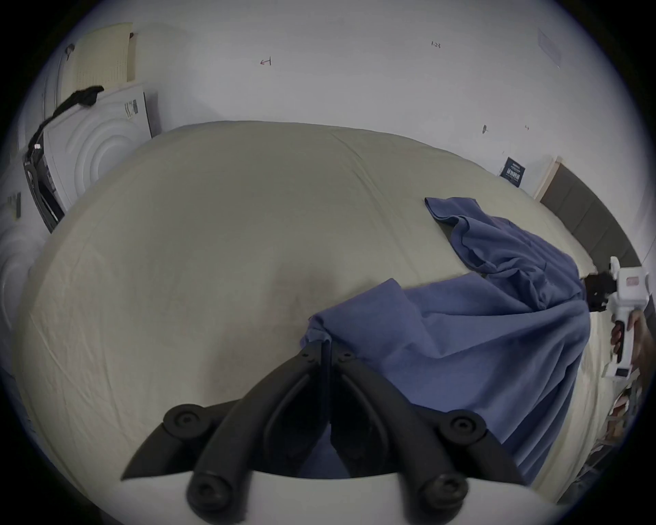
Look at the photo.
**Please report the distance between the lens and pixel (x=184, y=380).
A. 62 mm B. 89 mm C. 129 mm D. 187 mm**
B

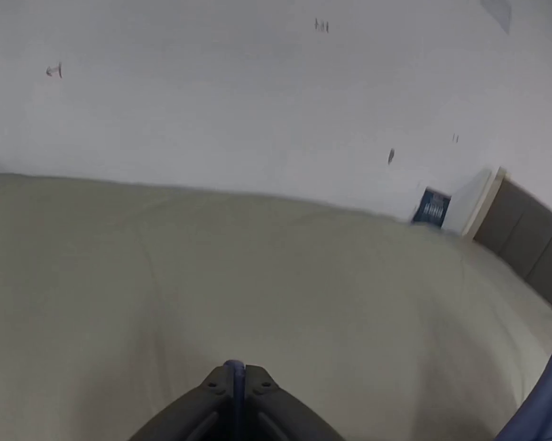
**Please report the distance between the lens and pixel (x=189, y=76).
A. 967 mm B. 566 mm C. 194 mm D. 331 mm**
B

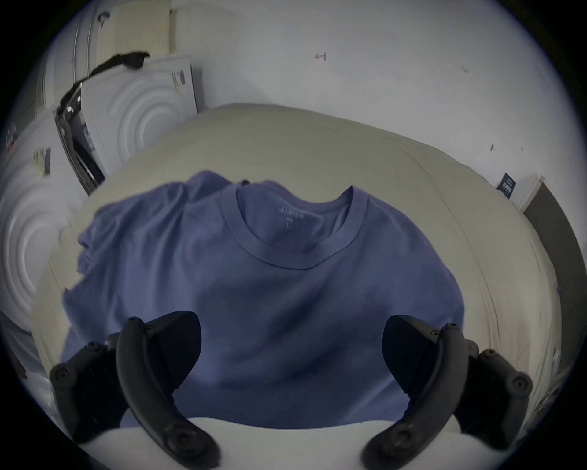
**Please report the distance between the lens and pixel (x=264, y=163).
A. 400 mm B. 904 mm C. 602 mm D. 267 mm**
D

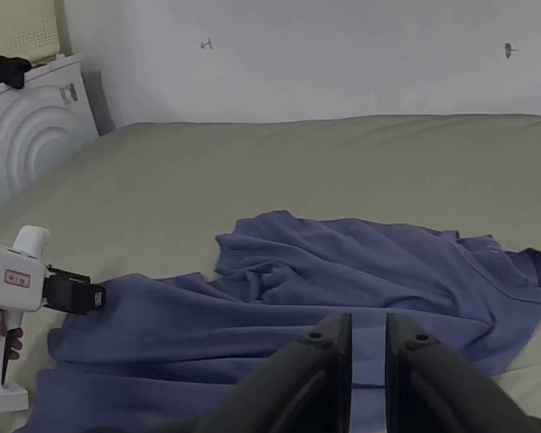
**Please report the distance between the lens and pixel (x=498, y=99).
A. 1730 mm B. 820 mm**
B

